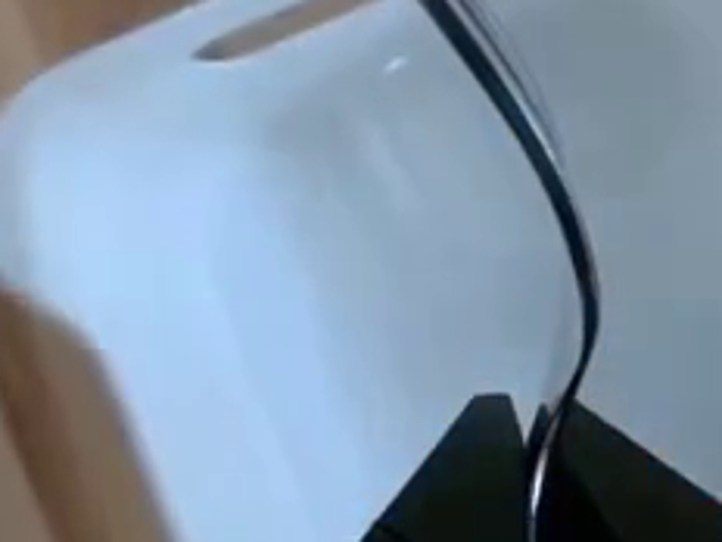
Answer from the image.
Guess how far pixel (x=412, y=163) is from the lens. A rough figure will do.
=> About 22 cm.
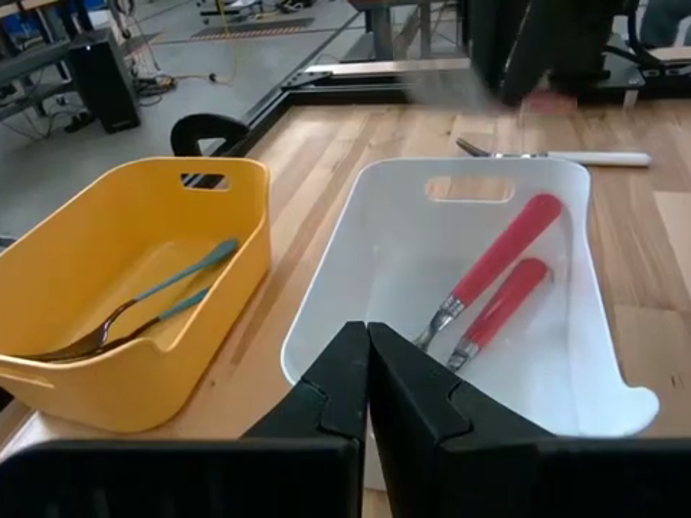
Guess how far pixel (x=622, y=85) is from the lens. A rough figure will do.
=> About 52 cm.
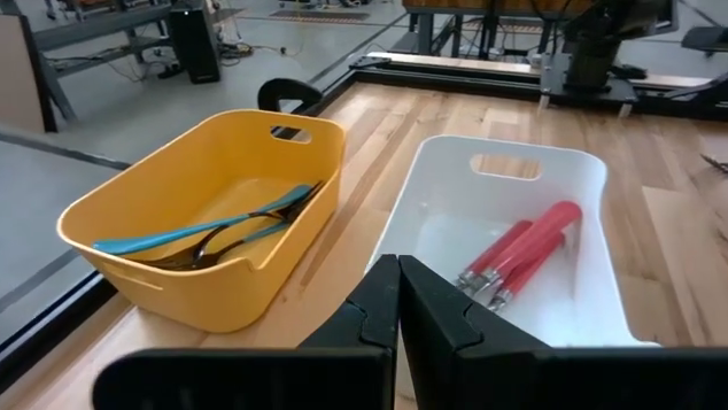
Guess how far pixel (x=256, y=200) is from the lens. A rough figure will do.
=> About 38 cm.
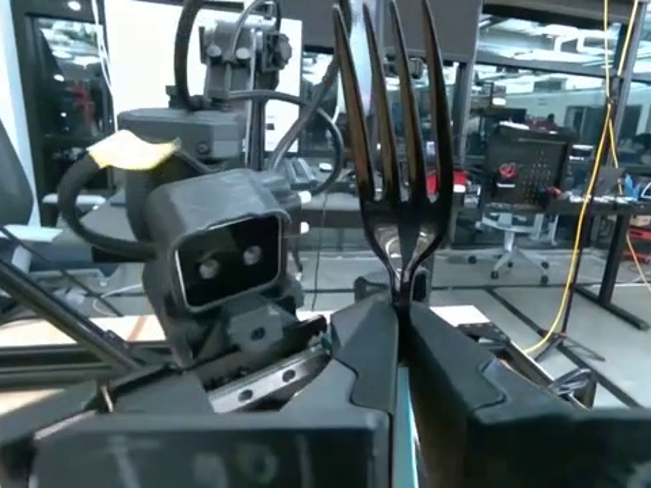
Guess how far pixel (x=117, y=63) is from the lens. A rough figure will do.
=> About 264 cm.
